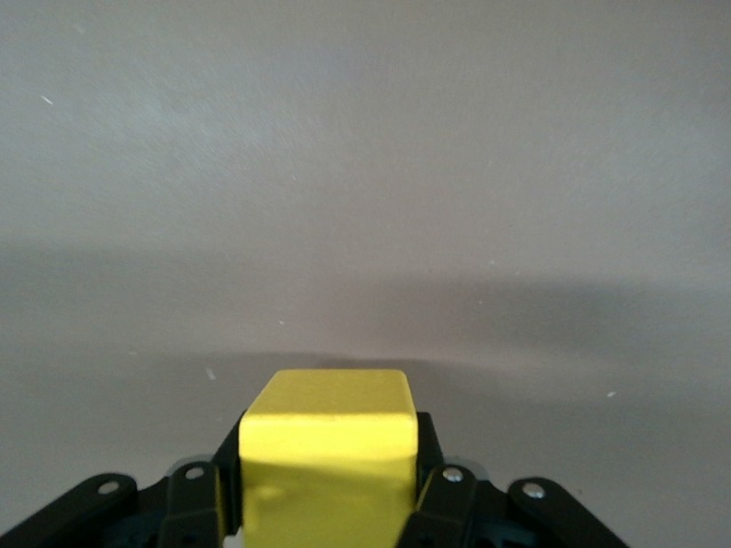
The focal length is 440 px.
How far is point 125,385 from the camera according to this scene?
0.700 feet

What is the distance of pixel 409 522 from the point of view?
0.296ft

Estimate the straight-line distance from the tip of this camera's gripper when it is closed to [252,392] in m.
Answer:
0.065

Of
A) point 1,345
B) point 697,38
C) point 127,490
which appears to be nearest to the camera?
point 127,490

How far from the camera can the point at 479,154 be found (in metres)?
0.193

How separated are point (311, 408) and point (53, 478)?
18.0cm

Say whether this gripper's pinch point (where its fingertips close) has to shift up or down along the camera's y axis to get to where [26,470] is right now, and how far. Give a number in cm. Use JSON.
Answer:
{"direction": "down", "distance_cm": 3.9}

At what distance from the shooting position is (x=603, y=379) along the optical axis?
20.5 centimetres

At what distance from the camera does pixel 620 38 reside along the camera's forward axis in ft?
0.603

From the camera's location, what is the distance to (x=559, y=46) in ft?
0.607

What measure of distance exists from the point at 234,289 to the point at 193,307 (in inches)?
0.86

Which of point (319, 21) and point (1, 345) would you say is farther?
point (1, 345)

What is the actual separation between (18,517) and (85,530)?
188 mm

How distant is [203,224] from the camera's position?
201 millimetres

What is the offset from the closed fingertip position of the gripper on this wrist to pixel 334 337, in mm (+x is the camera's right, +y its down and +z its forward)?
(-5, -31, 43)

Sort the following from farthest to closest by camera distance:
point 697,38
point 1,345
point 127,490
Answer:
point 1,345, point 697,38, point 127,490

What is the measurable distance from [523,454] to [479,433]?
0.024 metres

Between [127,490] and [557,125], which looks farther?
[557,125]

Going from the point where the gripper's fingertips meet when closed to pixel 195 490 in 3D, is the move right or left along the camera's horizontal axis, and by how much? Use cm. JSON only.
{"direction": "left", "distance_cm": 3.2}

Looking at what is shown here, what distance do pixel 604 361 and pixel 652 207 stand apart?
0.238ft

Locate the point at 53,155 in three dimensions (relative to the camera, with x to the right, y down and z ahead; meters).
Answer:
(-0.143, -0.054, 0.198)

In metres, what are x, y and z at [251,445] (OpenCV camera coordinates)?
(-0.033, 0.048, 0.124)

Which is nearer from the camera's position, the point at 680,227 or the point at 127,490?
the point at 127,490

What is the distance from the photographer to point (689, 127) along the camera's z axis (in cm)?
18.8

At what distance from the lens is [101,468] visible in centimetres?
22.0

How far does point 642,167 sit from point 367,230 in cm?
12.3

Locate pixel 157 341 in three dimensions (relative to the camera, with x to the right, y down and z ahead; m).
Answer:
(-0.101, 0.032, 0.210)
